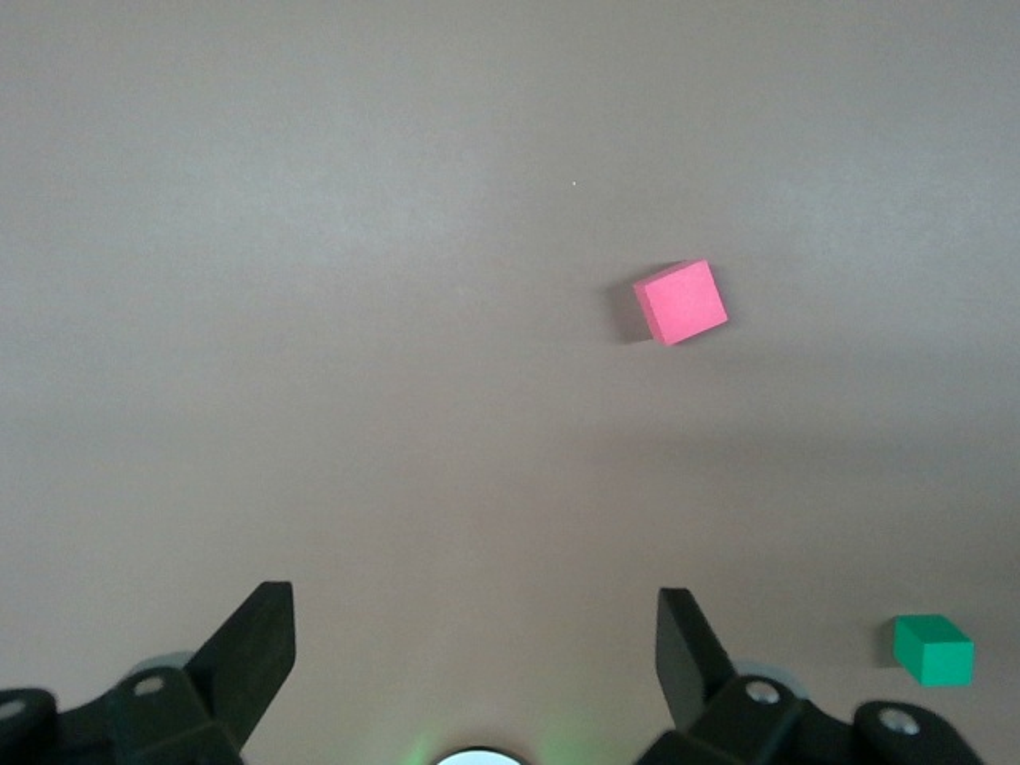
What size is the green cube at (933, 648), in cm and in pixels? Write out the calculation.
Physical size ≈ 6.9 cm
Opposite edges: (933, 615), (933, 686)
Apparent size = 686 - 615 = 71 px
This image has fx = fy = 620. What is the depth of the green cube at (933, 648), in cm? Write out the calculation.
Distance = focal length * physical size / apparent size = 620 * 6.9 / 71 = 60.3 cm
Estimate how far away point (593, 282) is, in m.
0.61
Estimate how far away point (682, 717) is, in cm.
12.8
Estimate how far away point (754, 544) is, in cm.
65.2
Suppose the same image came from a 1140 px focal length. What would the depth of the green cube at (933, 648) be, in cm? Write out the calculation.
Distance = focal length * physical size / apparent size = 1140 * 6.9 / 71 = 110.8 cm
